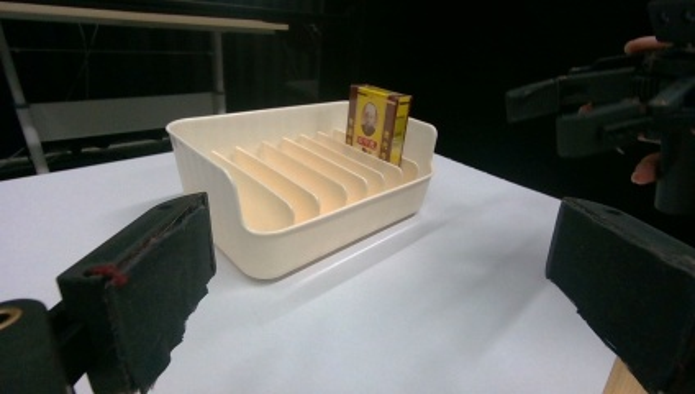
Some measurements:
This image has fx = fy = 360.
Question: Estimate the real-world distance between the spot at pixel [222, 215] and the spot at pixel [159, 66].
Answer: That's roughly 184.7 centimeters.

Question: Is the distance from the camera to the spot at pixel [159, 66] greater than the distance to the spot at pixel [407, 361]? Answer yes or no.
Answer: Yes

Question: Range to the spot at pixel [595, 128]?
Answer: About 19.2 centimeters.

Question: Which one is deeper in the image, the spot at pixel [597, 366] or the spot at pixel [533, 314]?
Answer: That would be the spot at pixel [533, 314].

